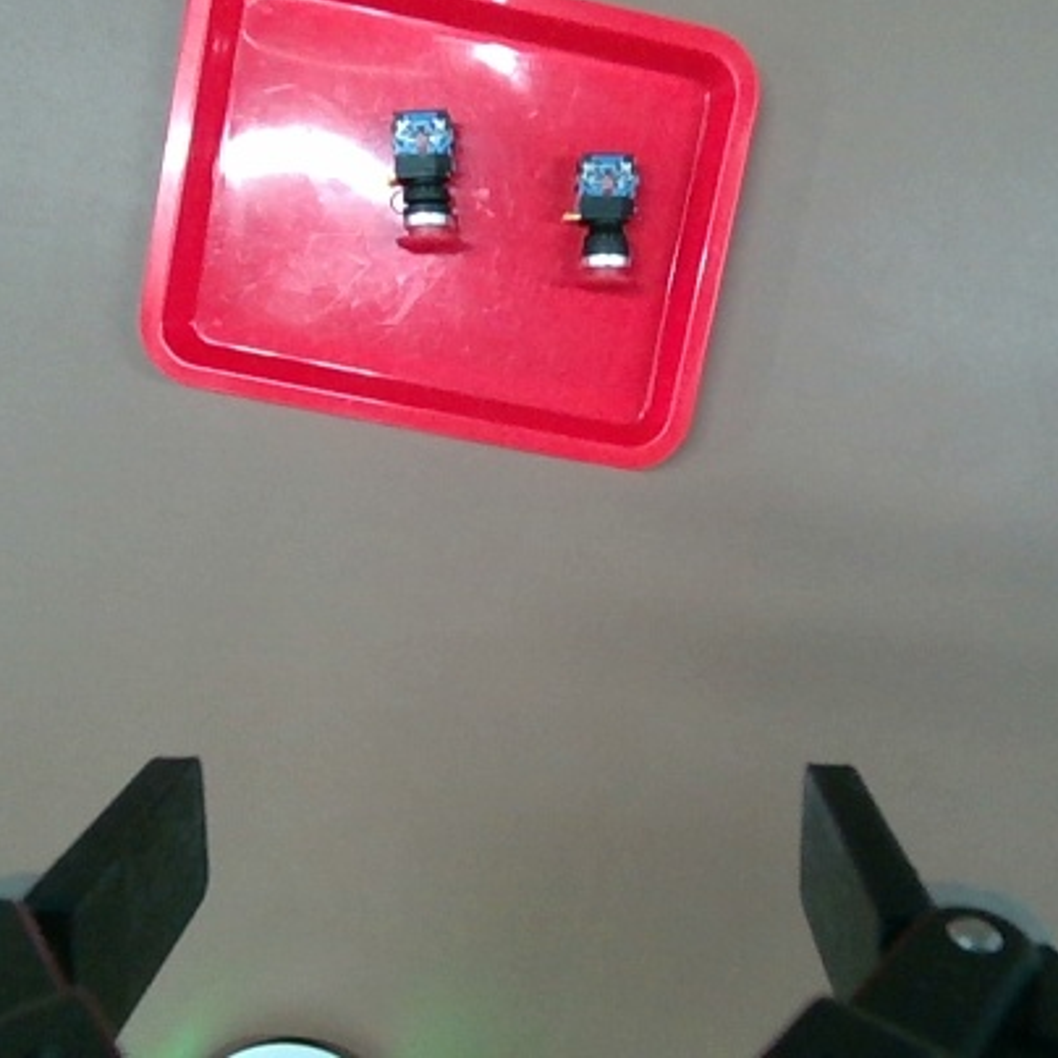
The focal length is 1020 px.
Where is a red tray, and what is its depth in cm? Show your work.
Pixel: (284, 297)
Edge pixels: (165, 146), (723, 254)
Size in pixels = sqrt((723 - 165)^2 + (254 - 146)^2) = 568 px
Real size: about 33.2 cm
Distance = focal length * real size / size in pixels = 1020 * 33.2 / 568 = 59.6 cm
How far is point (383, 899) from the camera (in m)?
0.677
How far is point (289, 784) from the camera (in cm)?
66.3
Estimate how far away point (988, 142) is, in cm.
63.8
